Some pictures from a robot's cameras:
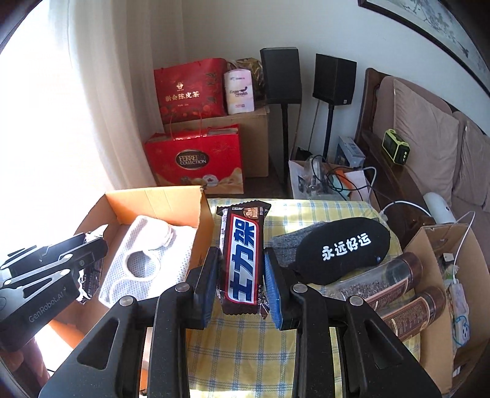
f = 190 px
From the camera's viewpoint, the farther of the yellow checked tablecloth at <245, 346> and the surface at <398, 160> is the surface at <398, 160>.
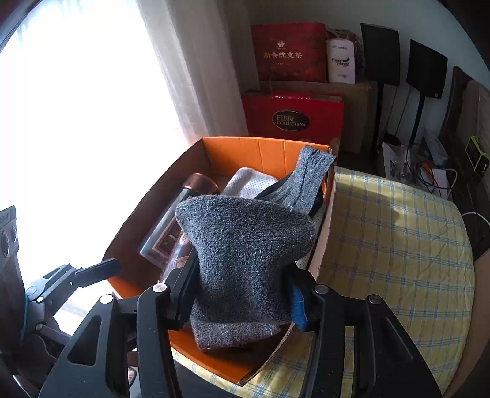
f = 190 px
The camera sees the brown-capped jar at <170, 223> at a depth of 25.7 cm.
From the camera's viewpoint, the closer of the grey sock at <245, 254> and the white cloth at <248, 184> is the grey sock.
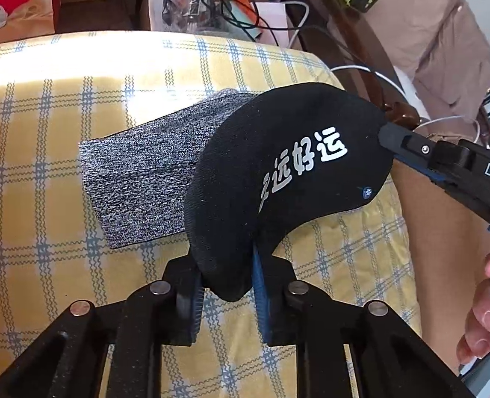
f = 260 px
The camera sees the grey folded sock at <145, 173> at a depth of 11.9 cm.
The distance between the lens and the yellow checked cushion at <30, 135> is 11.5 cm.
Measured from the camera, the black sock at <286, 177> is 13.8 cm away.
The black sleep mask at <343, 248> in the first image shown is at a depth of 25.8 cm.
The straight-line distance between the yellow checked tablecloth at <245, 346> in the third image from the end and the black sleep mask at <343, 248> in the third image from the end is 20.3 cm.
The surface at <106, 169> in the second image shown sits 29.5 cm from the camera.
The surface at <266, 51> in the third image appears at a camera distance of 21.6 cm.
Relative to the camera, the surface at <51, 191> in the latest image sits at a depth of 11.6 cm.
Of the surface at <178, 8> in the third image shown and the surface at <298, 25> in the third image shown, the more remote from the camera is the surface at <298, 25> in the third image shown.
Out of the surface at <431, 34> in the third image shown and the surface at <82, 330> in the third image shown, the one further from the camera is the surface at <431, 34> in the third image shown.
